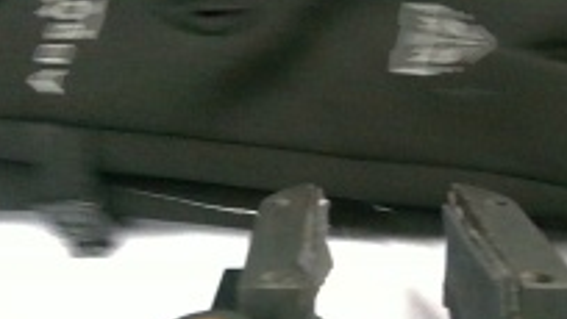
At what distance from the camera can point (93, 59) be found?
6.15 inches

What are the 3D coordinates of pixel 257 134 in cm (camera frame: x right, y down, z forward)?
(-0.6, -0.6, 14.0)

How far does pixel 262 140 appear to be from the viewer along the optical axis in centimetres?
14.0

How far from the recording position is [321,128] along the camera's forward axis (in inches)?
5.35

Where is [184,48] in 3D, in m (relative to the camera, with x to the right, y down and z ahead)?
(-0.023, -0.027, 0.151)

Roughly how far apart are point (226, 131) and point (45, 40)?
56 mm

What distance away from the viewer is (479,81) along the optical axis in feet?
0.42

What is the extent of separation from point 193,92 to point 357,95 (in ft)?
0.13

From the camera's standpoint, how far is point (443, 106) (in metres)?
0.12

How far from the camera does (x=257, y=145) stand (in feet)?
0.46

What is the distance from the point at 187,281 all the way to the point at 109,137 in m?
0.04

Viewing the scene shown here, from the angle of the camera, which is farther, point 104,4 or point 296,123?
point 104,4

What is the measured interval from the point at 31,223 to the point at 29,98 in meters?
0.04

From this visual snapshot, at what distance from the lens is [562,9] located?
0.13 meters

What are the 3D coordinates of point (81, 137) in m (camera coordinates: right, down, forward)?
(-0.049, -0.005, 0.154)

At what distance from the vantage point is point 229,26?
15.0 cm

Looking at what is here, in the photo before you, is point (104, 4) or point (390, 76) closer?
point (390, 76)

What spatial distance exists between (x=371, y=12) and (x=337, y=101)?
2.1 cm

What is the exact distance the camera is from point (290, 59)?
14.6 centimetres

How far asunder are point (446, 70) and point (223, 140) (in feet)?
0.17
